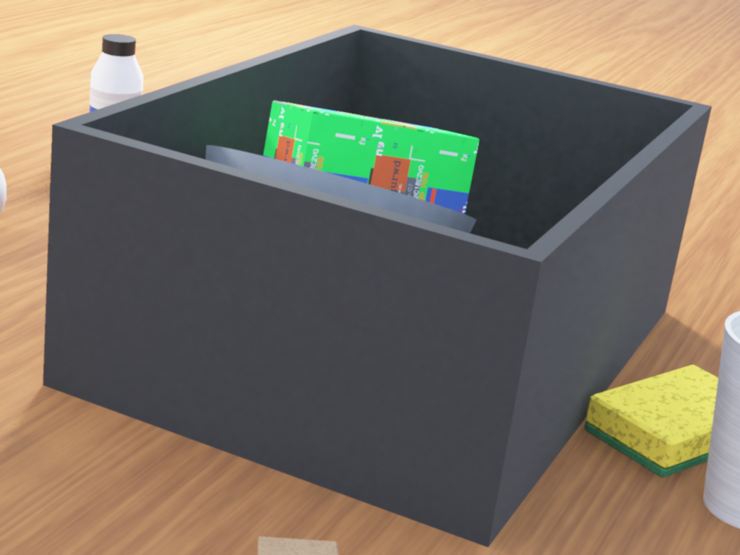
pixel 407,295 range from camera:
28.7 in
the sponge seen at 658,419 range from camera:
34.0 in
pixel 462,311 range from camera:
28.2 in
